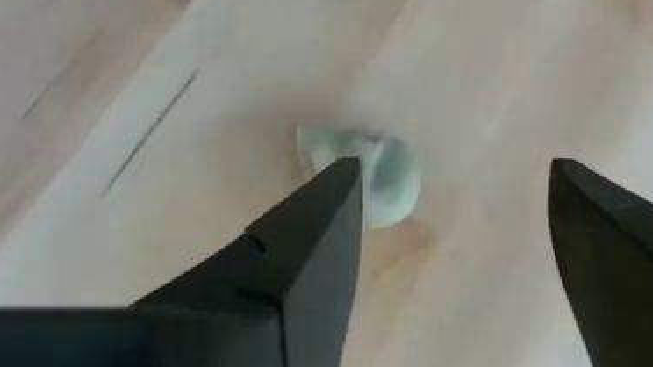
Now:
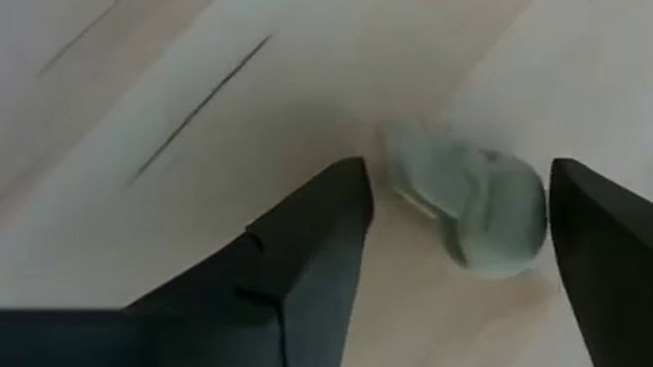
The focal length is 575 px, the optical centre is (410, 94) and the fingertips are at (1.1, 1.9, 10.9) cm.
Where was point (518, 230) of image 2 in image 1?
[399, 190]
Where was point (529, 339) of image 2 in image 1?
[420, 274]
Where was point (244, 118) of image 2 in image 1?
[188, 132]
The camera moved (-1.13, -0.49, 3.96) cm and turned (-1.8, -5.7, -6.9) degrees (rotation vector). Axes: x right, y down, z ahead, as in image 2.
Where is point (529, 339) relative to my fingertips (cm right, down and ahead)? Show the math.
In image 1: (420, 274)
Lens distortion: small
Without the rotation = (420, 274) rotated by (1.8, 5.7, 6.9) degrees = (456, 259)
Parallax in y = 259 - 339 = -80 px
Pixels from centre = 259 - 94 = 165 px
Depth = (focal length * move down - pixels from centre * move ahead) / parallax = (575 * (-0.49) - 165 * 3.96) / (-80) = (-281.75 - 653.4) / (-80) = -935.15 / (-80) = 11.7 cm
Right of the camera = (x - centre x) * depth / focal length = (529 - 410) * 11.7 / 575 = 2.4 cm
Down from the camera = (y - centre y) * depth / focal length = (339 - 94) * 11.7 / 575 = 5.0 cm
From the fingertips = (right, down, depth) - fingertips = (2.4, 5.0, 11.7) - (1.1, 1.9, 10.9) = (1.3, 3.1, 0.8) cm
Between the fingers? no
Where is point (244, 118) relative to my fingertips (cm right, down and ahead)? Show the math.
In image 1: (188, 132)
Lens distortion: small
Without the rotation = (188, 132) rotated by (1.8, 5.7, 6.9) degrees = (250, 90)
Parallax in y = 90 - 118 = -28 px
Pixels from centre = 90 - 94 = -4 px
Depth = (focal length * move down - pixels from centre * move ahead) / parallax = (575 * (-0.49) - (-4) * 3.96) / (-28) = (-281.75 - (-15.84)) / (-28) = -265.91 / (-28) = 9.5 cm
Right of the camera = (x - centre x) * depth / focal length = (244 - 410) * 9.5 / 575 = -2.7 cm
Down from the camera = (y - centre y) * depth / focal length = (118 - 94) * 9.5 / 575 = 0.4 cm
From the fingertips = (right, down, depth) - fingertips = (-2.7, 0.4, 9.5) - (1.1, 1.9, 10.9) = (-3.8, -1.5, -1.4) cm
Between the fingers? no
